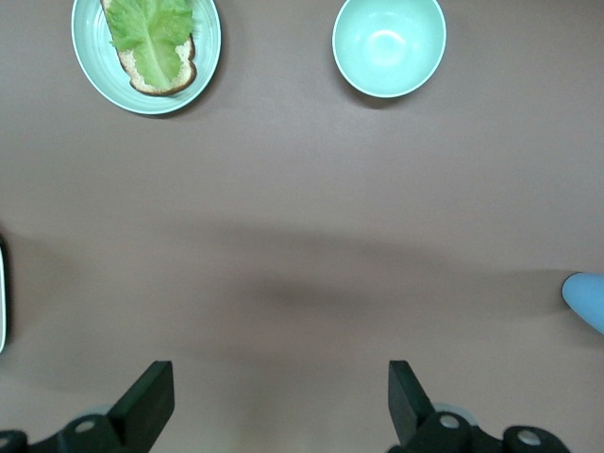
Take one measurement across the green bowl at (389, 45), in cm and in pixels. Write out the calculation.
Real size ≈ 13.5 cm
Edges: (332, 49), (444, 49)
Size in pixels = 444 − 332 = 112 px
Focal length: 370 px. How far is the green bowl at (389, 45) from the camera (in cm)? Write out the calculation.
Distance from the camera = focal length × real size ÷ size in pixels = 370 × 13.5 ÷ 112 = 44.6 cm
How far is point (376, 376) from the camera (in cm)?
57.9
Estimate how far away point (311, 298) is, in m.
0.559
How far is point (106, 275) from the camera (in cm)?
56.9
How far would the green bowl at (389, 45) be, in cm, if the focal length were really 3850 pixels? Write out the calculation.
Distance from the camera = focal length × real size ÷ size in pixels = 3850 × 13.5 ÷ 112 = 464.1 cm
